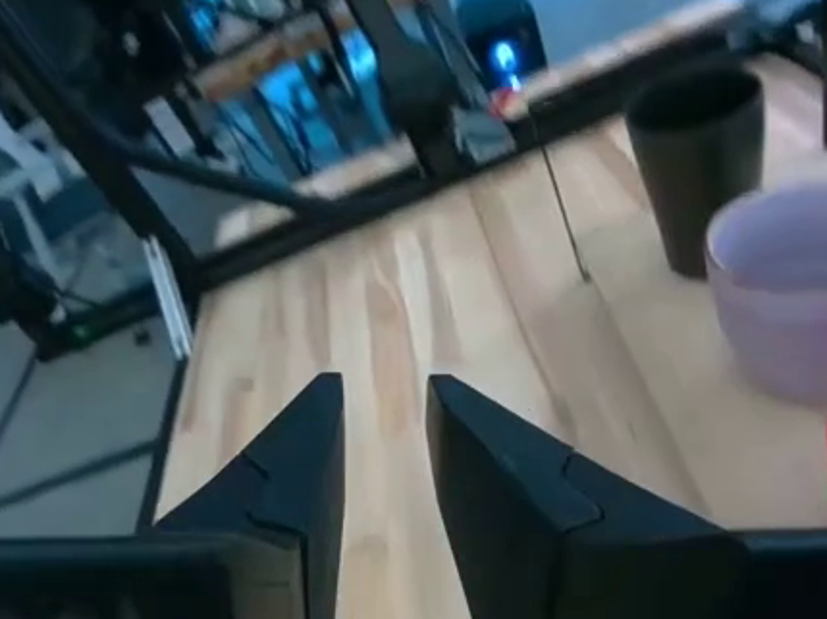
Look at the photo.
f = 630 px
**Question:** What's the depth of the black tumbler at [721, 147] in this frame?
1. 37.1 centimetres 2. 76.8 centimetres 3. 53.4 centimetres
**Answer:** 1

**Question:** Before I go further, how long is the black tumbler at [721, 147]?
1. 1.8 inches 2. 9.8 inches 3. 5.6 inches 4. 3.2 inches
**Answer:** 3

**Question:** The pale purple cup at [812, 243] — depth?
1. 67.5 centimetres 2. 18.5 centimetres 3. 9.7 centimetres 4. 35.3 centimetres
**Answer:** 4

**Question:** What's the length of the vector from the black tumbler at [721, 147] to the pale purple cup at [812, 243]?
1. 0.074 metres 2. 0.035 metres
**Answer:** 1

